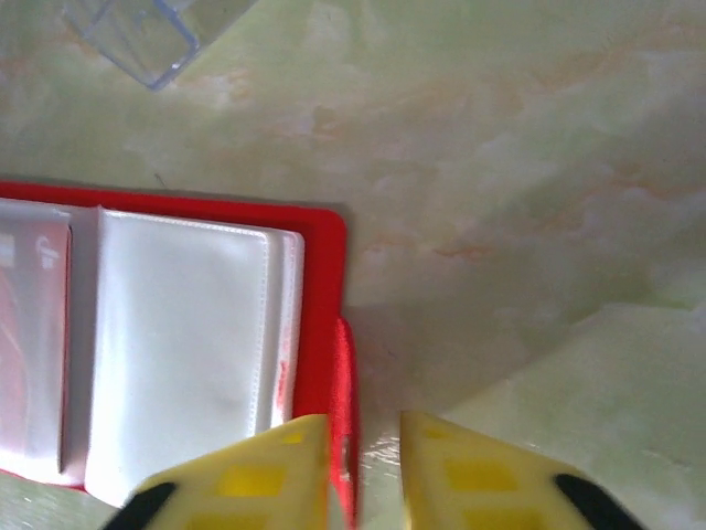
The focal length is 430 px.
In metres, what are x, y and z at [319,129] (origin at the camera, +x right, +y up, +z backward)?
(-0.011, 0.039, -0.124)

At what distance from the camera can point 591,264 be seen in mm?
107

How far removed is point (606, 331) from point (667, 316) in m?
0.01

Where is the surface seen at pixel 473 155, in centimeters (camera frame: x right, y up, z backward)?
(3.1, 2.9, -11.3)

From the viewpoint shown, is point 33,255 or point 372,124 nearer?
point 372,124

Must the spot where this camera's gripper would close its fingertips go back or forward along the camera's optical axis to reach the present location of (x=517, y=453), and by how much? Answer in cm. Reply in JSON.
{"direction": "back", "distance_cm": 2.2}

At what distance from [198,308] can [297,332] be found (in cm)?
3.2

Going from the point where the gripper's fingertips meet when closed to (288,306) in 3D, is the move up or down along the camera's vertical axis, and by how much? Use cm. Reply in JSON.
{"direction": "up", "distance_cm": 2.5}

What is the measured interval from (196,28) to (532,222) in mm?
116

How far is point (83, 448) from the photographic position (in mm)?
146

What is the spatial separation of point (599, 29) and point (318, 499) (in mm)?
120

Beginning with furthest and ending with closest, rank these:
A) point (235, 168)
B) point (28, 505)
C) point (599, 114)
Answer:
point (28, 505) → point (235, 168) → point (599, 114)

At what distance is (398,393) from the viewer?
12.3 centimetres

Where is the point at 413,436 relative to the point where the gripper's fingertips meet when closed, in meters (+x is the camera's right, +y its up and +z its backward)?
(0.009, 0.005, 0.014)

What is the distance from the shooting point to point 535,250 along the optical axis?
0.11 metres

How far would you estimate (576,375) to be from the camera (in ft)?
0.36

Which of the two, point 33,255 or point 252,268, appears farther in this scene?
point 33,255

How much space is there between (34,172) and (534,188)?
167 mm

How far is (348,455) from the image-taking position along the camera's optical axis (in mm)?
125

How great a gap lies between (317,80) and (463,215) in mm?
57

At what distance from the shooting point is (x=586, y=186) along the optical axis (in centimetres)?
10.7

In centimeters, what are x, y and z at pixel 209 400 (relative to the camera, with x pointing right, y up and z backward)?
(-4.5, -4.1, -13.1)

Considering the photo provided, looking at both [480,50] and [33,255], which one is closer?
[480,50]

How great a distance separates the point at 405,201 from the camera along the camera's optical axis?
0.12 meters

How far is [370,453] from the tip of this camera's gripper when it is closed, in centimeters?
3.8

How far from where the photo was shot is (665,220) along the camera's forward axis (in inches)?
4.04

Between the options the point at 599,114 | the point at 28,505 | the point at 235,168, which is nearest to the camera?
the point at 599,114
